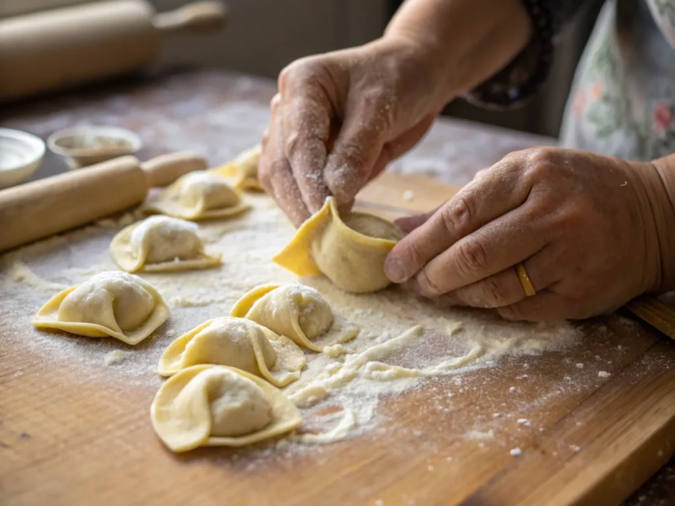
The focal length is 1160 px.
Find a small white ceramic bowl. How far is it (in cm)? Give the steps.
Pixel: (93, 143)
Edge pixels: (49, 145), (142, 142)
Apparent size = √((142 - 49)² + (145 - 142)²) = 93 px
Physical size ≈ 7.8 cm
Distance = focal length × physical size / apparent size = 1160 × 7.8 / 93 = 97.3 cm
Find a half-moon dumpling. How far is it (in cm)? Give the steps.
Pixel: (219, 410)
Edge pixels: (150, 408), (299, 412)
Apparent size = √((299 - 150)² + (412 - 408)²) = 149 px
Physical size ≈ 7.9 cm
Distance = focal length × physical size / apparent size = 1160 × 7.9 / 149 = 61.5 cm
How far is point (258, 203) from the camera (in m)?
0.89
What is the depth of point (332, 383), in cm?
65.6
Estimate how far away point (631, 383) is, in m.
0.67
